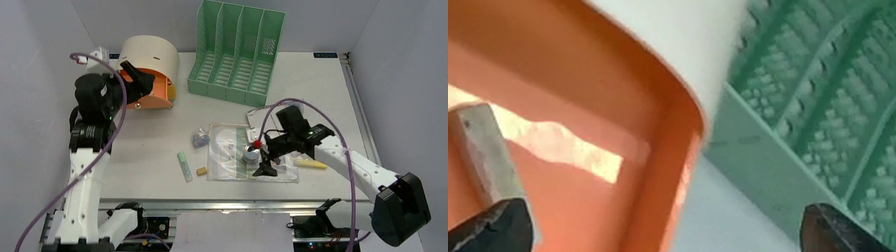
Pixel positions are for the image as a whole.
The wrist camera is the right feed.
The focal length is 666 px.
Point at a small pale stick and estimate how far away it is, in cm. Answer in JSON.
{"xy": [484, 157], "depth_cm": 22.6}
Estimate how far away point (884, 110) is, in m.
0.632
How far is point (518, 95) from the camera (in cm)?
24.9
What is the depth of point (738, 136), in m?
0.464
